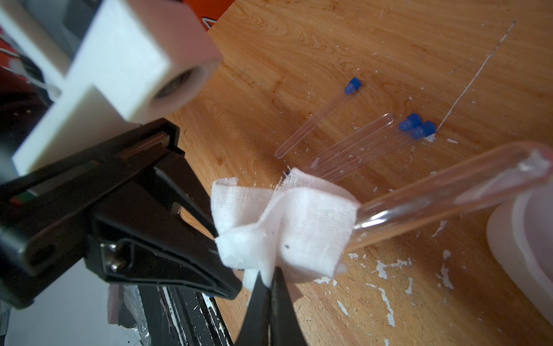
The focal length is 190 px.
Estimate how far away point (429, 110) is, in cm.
24.6
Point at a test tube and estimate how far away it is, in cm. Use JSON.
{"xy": [354, 84], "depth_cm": 29.1}
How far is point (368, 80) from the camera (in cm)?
29.2
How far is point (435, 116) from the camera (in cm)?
24.1
